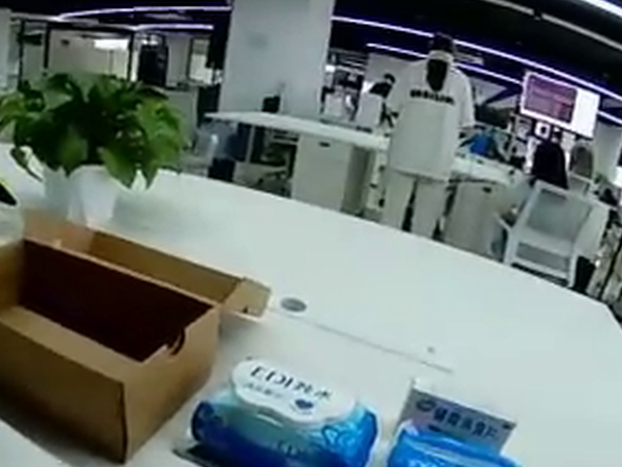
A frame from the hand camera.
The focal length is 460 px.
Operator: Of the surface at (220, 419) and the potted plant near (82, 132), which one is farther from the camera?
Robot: potted plant near (82, 132)
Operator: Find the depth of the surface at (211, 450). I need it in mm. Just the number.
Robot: 353
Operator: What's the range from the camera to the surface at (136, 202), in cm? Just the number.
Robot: 101.3
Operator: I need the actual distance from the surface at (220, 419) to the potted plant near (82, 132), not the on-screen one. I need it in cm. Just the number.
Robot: 56.8
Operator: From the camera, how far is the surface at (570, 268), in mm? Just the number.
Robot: 2464
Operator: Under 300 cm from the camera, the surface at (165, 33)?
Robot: no
